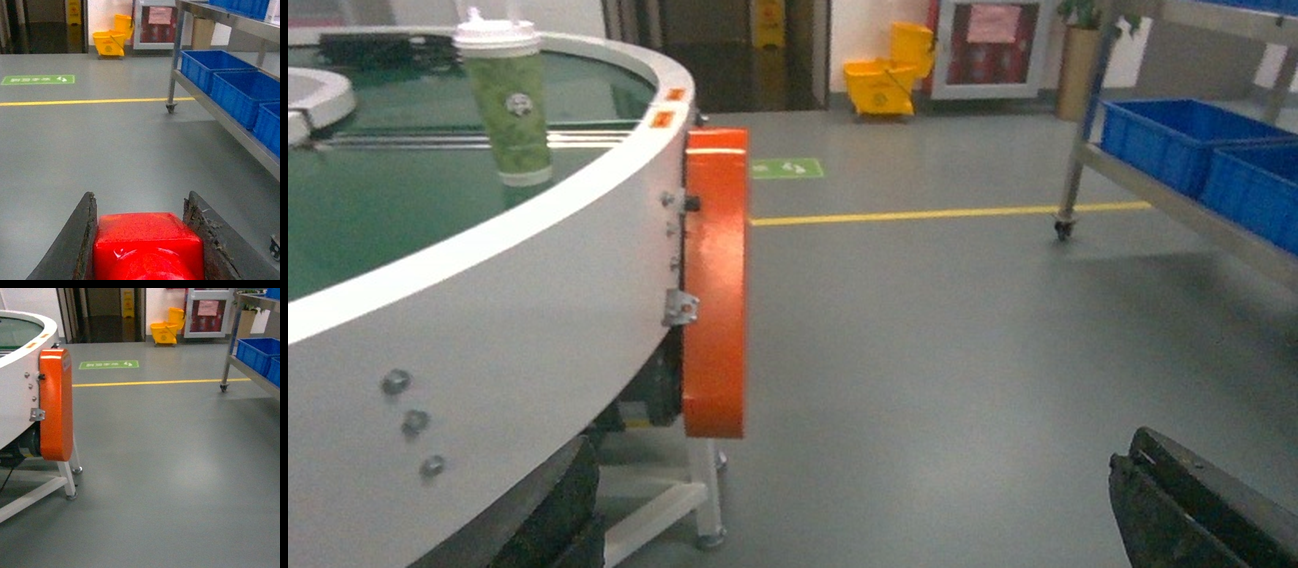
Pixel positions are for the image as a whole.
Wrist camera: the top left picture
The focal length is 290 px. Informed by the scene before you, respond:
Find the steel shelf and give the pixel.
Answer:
[252, 33]

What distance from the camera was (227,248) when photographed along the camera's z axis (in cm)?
7.1

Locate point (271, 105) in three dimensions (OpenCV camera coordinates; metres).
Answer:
(0.630, -0.164, 1.444)

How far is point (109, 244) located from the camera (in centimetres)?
7.8

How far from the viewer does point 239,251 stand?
0.07 metres

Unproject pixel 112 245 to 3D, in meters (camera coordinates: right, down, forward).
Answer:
(-0.008, 0.029, 0.078)

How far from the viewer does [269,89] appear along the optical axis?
5.856 ft

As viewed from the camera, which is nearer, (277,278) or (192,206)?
(277,278)

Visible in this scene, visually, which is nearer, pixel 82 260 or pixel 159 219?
pixel 82 260

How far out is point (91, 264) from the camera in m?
0.10

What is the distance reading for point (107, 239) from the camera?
80 mm

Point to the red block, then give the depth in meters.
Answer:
(149, 257), 0.076 meters

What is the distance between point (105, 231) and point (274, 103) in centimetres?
152.0

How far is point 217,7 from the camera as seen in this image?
1842mm

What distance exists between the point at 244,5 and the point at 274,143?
811 mm

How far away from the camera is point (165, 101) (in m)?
2.73

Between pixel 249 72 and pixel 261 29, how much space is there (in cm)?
57.4

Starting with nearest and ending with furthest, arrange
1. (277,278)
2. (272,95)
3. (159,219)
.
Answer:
(277,278) < (159,219) < (272,95)

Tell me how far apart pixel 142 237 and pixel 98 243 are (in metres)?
0.01
